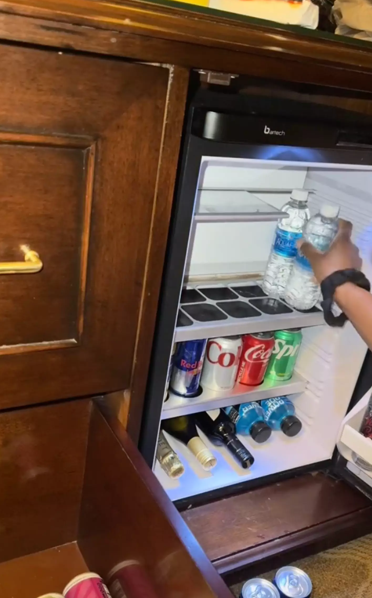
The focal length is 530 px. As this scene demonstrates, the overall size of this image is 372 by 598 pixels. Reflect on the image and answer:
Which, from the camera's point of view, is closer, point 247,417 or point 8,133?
point 8,133

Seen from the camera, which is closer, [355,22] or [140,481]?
[140,481]

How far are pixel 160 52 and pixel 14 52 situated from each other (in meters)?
0.16

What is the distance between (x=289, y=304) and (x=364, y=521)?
0.51 meters

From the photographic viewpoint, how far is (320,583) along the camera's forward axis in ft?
3.69

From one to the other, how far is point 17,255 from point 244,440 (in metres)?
0.88

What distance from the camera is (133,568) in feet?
2.34

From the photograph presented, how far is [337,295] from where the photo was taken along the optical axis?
37.9 inches

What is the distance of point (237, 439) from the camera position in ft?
4.08

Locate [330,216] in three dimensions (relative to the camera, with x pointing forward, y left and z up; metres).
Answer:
(1.08, -0.30, 0.17)

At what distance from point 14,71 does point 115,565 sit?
26.2 inches

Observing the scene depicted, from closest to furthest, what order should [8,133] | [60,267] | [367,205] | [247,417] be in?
[8,133] → [60,267] → [367,205] → [247,417]

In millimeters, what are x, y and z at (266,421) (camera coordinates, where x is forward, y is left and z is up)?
(1353, -207, -313)

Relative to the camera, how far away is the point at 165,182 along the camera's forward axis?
674 mm

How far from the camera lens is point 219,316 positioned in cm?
109

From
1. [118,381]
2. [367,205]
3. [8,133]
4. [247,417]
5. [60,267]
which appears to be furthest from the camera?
[247,417]

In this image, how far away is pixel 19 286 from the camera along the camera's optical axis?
0.64m

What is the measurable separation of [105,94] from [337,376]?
0.88m

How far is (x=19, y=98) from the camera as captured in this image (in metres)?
0.55

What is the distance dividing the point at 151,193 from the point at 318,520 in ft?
2.83

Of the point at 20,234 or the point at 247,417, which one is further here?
the point at 247,417

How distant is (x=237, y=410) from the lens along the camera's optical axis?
135 centimetres

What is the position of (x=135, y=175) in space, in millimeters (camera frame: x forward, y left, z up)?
(650, 62, 152)
